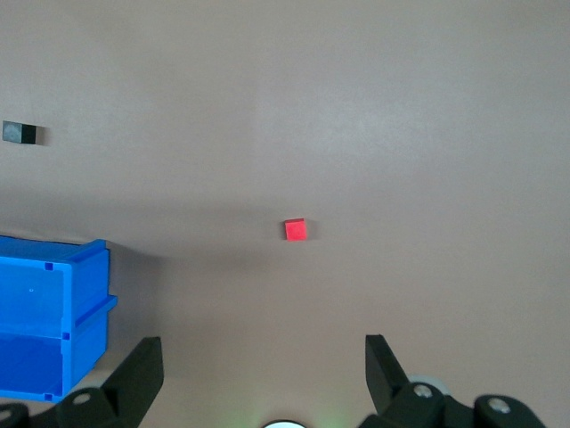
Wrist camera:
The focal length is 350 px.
Input: What is the distance between the camera and the black cube at pixel 20,133? (Unit: cm) Answer in a sentence.
Output: From the viewpoint of this photo, the black cube at pixel 20,133 is 63.0 cm away.
Input: So how far away from us is the red cube at pixel 294,228 in this picture? (Unit: cm) Answer in a sentence.
Output: Measured from the camera, the red cube at pixel 294,228 is 63.8 cm away.
Input: At what distance from the camera does the empty blue bin at pixel 85,304 appear? (Unit: cm) Answer in a sentence.
Output: The empty blue bin at pixel 85,304 is at a depth of 60.1 cm.
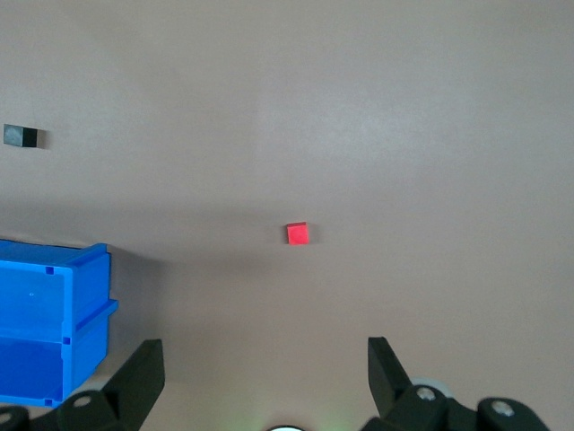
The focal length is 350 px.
Input: What is the distance between the camera and the spot at pixel 395,350? (Unit: cm) Answer in a sentence.
Output: From the viewpoint of this photo, the spot at pixel 395,350 is 70.1 cm away.
Input: So how far away from us is the spot at pixel 39,58 in this picture? (Unit: cm) Answer in a sentence.
Output: Measured from the camera, the spot at pixel 39,58 is 64.1 cm away.
Input: At what distance from the camera does the red cube at pixel 298,233 appear? (Unit: cm) Answer in a sentence.
Output: The red cube at pixel 298,233 is at a depth of 63.9 cm.
